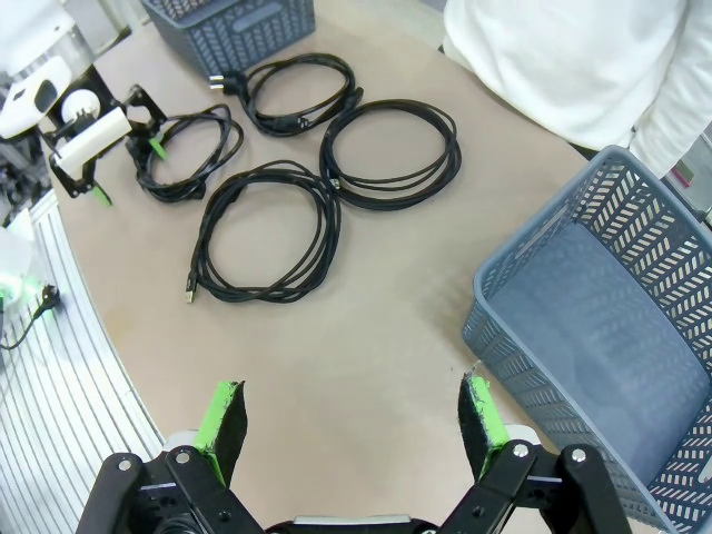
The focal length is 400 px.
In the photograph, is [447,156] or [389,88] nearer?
[447,156]

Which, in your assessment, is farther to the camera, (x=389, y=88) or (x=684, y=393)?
(x=389, y=88)

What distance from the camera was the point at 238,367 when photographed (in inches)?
15.43

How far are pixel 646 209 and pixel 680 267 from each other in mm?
71

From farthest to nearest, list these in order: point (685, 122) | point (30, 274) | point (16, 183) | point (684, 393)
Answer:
point (16, 183)
point (30, 274)
point (685, 122)
point (684, 393)

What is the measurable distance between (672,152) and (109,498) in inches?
24.60

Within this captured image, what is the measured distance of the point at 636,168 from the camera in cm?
30.1

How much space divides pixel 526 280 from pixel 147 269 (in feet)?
1.422

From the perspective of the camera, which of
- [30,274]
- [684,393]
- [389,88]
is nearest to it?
[684,393]

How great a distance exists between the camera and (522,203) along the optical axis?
1.420 feet

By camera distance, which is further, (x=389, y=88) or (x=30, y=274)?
(x=30, y=274)

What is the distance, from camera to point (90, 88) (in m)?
0.295

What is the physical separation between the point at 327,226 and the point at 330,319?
0.320 feet

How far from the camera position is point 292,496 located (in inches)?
13.45

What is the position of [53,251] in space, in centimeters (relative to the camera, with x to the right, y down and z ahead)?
(-60.1, -4.9, 64.1)

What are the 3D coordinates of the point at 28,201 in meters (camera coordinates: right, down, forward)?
(-1.837, -0.417, 1.690)

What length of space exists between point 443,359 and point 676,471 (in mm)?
281

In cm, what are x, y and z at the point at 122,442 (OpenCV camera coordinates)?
(-35.7, 25.4, 50.7)

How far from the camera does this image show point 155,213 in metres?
0.471

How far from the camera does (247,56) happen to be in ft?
1.748

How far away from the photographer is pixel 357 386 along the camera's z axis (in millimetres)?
377

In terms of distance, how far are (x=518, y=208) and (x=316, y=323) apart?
0.260 meters

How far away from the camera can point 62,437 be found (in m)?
0.508
